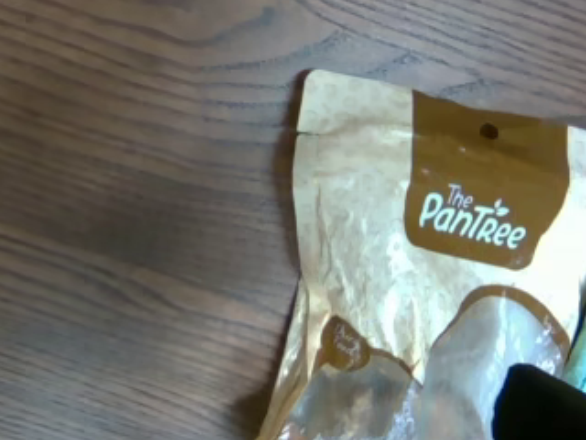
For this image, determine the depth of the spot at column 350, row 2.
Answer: Somewhere near 24.7 centimeters.
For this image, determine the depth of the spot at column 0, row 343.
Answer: Somewhere near 25.4 centimeters.
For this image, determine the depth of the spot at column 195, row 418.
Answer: Somewhere near 27.4 centimeters.
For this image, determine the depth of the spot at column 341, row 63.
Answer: Somewhere near 25.1 centimeters.
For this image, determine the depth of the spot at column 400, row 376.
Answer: Somewhere near 24.2 centimeters.
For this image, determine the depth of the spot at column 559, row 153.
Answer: Somewhere near 25.8 centimeters.
